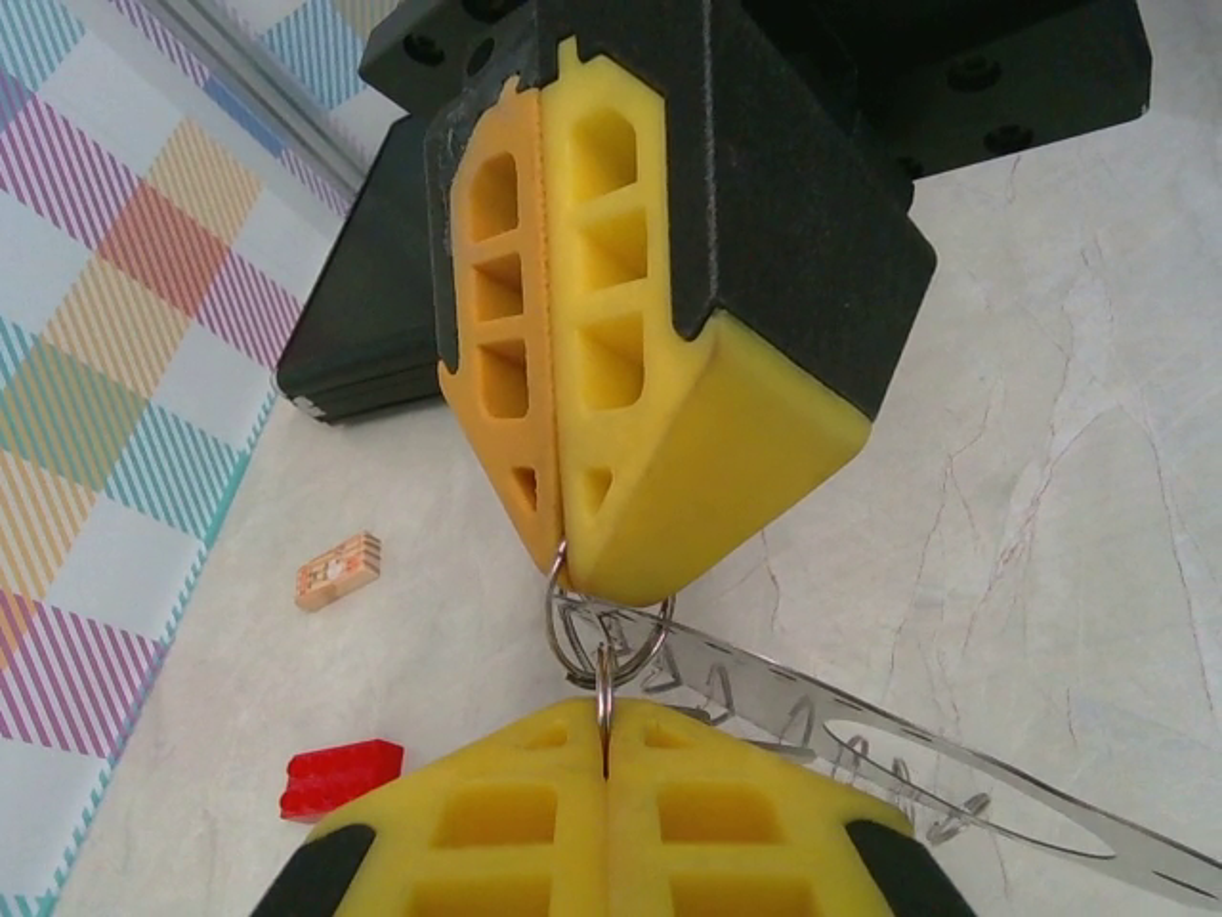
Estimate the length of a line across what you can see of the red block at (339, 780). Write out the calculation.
Physical size ≈ 6.4 cm
Endpoints: (284, 792), (402, 768)
Size in pixels = sqrt((402 - 284)^2 + (792 - 768)^2) = 120 px
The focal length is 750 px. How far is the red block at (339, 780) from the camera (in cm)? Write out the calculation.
Depth = focal length * physical size / size in pixels = 750 * 6.4 / 120 = 40.0 cm
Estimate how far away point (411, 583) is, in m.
0.450
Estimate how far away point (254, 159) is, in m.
0.746
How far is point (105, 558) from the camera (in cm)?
56.8
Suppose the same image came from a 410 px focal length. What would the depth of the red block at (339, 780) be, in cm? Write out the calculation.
Depth = focal length * physical size / size in pixels = 410 * 6.4 / 120 = 21.9 cm
